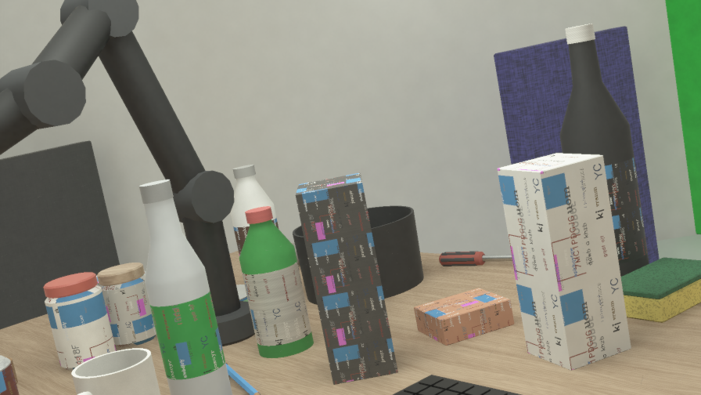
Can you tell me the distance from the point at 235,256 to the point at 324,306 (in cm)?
77.8

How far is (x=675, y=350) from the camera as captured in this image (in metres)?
0.820

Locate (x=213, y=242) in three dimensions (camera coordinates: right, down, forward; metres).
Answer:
(-0.167, 0.055, 1.098)

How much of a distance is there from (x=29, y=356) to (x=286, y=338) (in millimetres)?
426

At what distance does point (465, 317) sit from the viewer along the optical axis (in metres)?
0.954

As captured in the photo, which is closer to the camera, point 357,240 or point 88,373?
point 88,373

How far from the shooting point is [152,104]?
3.425 feet

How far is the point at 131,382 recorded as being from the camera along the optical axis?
0.778 m

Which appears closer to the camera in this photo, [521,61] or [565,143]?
[565,143]

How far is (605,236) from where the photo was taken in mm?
823

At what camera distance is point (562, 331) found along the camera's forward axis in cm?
81.6

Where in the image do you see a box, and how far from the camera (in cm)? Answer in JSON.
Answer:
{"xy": [464, 316], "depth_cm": 95.4}

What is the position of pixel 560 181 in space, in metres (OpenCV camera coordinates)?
(0.187, -0.014, 0.800)

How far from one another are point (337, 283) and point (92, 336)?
392 millimetres

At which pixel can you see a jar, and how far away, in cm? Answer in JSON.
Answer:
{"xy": [78, 319], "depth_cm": 110.2}

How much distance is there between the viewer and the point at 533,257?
833 millimetres

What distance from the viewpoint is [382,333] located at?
89.1 centimetres

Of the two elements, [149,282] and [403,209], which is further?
[403,209]

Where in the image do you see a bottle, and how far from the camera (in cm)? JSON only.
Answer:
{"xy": [181, 302], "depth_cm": 86.5}

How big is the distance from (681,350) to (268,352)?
0.445 metres
